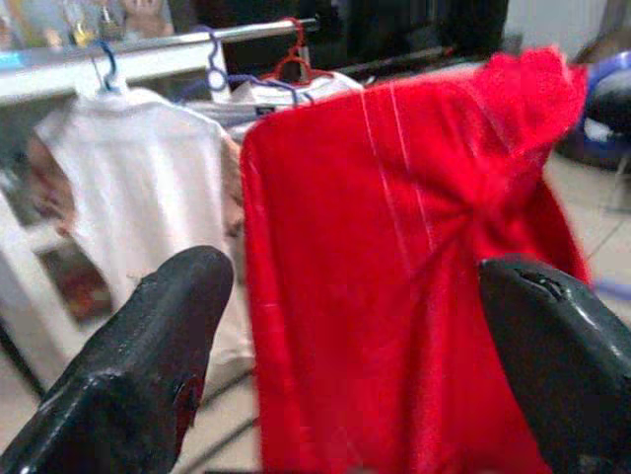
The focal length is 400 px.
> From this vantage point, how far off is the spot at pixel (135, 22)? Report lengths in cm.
129.0 cm
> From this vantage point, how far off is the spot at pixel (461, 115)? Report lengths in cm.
19.1 cm
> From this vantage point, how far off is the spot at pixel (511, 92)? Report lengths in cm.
18.3 cm
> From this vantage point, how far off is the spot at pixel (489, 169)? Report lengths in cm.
19.0 cm
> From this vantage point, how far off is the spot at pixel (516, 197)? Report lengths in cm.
19.3 cm
